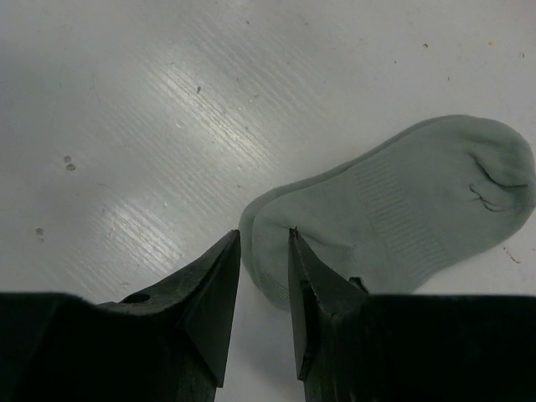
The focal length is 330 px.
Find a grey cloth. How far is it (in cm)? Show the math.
Position in the image: (444, 192)
Edges: (363, 155), (422, 283)
Size in pixels = sqrt((422 - 363)**2 + (283 - 155)**2) = 141 px
Physical size ~ 8.4 cm
Distance = focal length * physical size / size in pixels = 330 * 8.4 / 141 = 19.7 cm
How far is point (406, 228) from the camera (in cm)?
19.5
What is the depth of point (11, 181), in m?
0.179
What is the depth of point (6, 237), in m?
0.177
